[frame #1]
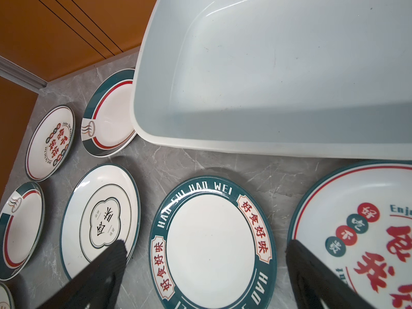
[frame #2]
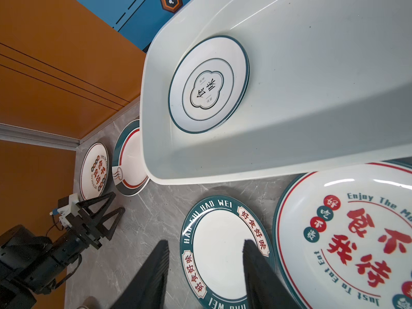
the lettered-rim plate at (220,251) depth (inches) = 12.4
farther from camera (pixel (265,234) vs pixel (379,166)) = pixel (265,234)
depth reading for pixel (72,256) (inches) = 14.8
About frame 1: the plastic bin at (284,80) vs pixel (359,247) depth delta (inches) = 3.1
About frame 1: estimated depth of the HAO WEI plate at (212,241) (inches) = 9.6
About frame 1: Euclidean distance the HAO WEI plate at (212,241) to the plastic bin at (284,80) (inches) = 9.7
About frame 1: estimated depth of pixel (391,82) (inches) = 8.2
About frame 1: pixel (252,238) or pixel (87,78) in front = pixel (252,238)
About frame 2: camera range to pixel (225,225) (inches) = 12.4
